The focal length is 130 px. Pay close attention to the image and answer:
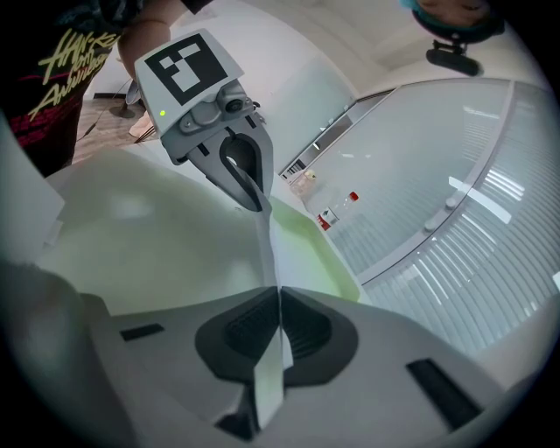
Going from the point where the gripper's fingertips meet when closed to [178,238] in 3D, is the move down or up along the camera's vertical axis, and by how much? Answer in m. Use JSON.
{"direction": "up", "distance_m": 0.035}

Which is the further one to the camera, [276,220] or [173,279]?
[276,220]

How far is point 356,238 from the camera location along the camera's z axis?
1.489 feet

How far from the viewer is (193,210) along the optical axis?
0.563 ft

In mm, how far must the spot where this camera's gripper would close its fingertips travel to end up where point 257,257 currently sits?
112

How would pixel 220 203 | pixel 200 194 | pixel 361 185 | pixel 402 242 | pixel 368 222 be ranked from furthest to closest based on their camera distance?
pixel 361 185, pixel 368 222, pixel 402 242, pixel 220 203, pixel 200 194

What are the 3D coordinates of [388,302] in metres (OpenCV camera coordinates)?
(0.285, 0.208, 0.259)

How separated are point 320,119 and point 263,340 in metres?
2.114

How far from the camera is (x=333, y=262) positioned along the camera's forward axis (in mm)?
326

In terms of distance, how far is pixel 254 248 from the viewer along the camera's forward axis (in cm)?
22.3

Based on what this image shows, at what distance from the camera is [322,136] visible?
1599mm

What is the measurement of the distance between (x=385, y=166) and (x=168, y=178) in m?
0.763

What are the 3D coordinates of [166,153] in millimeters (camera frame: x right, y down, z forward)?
(-207, -127, 179)

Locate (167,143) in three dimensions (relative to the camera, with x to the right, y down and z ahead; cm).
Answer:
(-10.3, -7.3, 8.7)

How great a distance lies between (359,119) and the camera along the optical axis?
0.893m

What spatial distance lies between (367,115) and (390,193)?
38.55 inches

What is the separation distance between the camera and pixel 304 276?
10.35 inches

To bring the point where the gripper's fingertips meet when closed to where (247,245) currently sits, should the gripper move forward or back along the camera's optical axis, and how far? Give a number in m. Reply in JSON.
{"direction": "forward", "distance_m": 0.108}

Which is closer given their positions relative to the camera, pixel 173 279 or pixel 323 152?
pixel 173 279

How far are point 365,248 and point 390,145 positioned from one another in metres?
0.580

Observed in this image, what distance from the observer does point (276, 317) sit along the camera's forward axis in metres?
0.095

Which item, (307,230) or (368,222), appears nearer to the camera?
(307,230)

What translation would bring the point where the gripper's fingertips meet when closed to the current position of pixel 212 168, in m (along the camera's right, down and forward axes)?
(-0.063, -0.109, 0.014)

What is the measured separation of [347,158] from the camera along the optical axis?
76.0 cm

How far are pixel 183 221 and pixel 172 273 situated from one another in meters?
0.069

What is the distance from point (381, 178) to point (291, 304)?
2.128 ft

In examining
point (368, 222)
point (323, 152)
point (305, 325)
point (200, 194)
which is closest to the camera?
point (305, 325)
